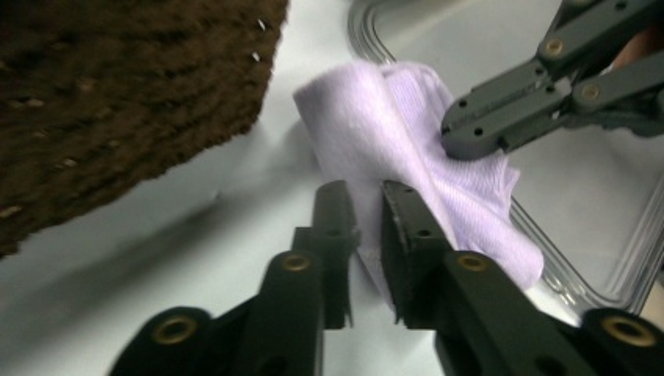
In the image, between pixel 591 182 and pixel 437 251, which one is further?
pixel 591 182

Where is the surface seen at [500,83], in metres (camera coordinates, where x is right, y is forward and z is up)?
(0.060, 0.120, 0.037)

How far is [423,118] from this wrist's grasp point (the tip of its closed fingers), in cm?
3.8

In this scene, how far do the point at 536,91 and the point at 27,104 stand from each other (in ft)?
0.451

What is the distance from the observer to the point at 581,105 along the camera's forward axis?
11.0 centimetres

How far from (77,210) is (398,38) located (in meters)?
0.161

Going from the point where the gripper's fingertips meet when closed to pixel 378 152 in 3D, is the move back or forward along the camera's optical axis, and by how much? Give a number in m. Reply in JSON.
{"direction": "back", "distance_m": 0.017}

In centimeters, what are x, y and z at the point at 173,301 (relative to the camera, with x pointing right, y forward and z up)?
(-4.7, 10.1, -3.4)

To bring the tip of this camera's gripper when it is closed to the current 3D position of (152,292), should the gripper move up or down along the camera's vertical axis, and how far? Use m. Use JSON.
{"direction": "down", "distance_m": 0.025}

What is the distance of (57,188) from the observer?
0.270 feet

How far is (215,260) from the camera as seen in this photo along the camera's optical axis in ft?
0.360

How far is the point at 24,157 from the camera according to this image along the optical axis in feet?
0.230

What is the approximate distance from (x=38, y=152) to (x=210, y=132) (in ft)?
0.146

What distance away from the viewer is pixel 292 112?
0.459 feet

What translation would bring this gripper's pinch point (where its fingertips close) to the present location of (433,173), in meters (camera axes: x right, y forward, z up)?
(0.025, 0.006, 0.012)

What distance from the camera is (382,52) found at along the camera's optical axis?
170 mm

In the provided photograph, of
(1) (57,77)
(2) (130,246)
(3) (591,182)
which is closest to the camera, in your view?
(1) (57,77)

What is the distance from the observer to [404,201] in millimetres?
86

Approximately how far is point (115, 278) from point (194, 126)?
50 millimetres

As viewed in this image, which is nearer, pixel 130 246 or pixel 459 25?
pixel 130 246

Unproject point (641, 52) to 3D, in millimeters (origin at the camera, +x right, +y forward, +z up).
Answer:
(119, 129, 52)

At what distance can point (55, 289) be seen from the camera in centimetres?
9.3

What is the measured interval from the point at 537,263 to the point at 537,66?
0.220 ft

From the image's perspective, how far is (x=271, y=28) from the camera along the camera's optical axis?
0.086m

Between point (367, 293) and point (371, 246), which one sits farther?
point (367, 293)

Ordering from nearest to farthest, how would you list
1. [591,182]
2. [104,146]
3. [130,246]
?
[104,146], [130,246], [591,182]

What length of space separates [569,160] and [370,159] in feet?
0.510
